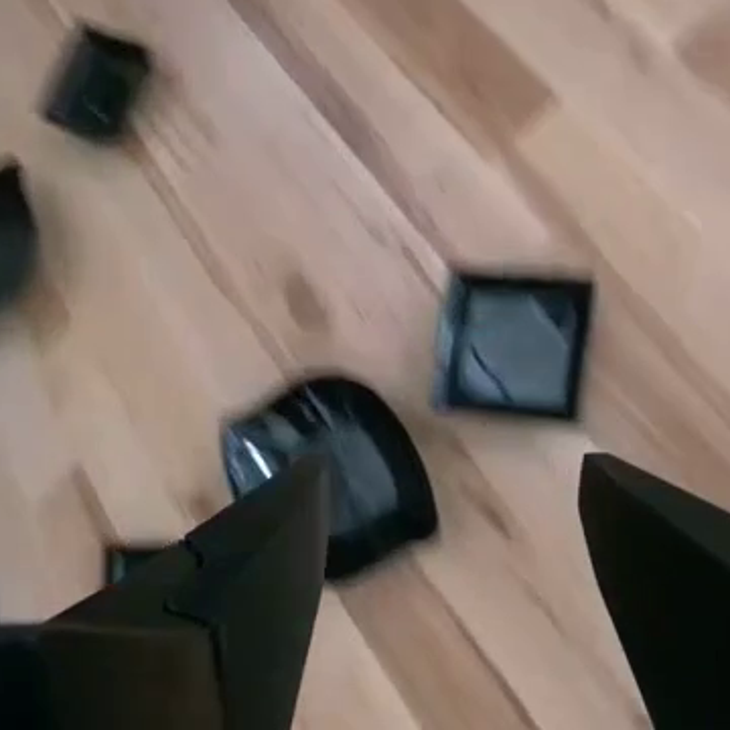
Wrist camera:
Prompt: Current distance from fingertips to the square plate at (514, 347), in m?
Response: 0.172 m

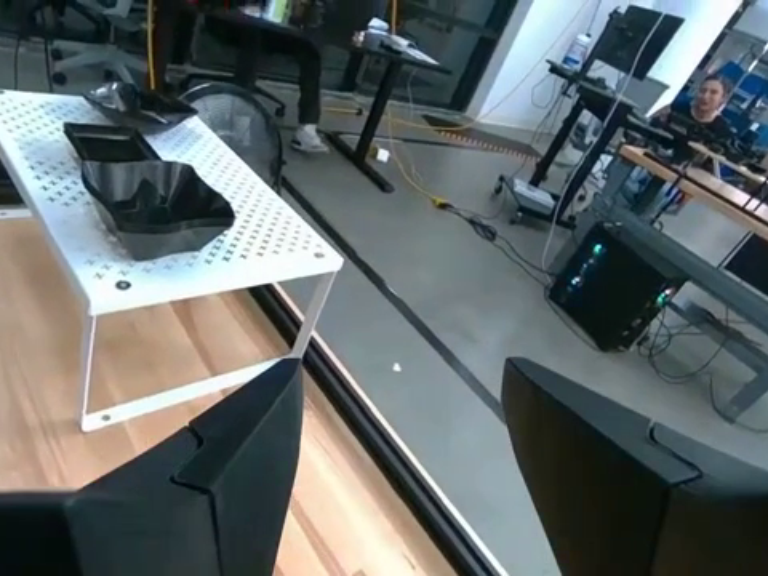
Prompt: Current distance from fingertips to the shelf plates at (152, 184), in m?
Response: 0.361 m

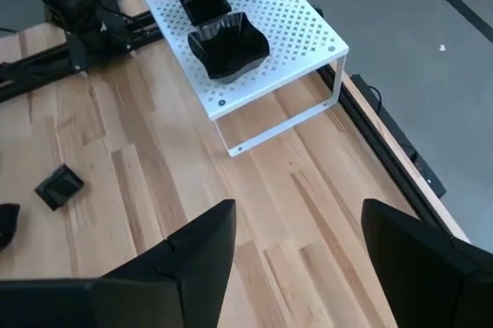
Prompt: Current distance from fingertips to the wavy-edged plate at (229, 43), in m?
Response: 0.374 m

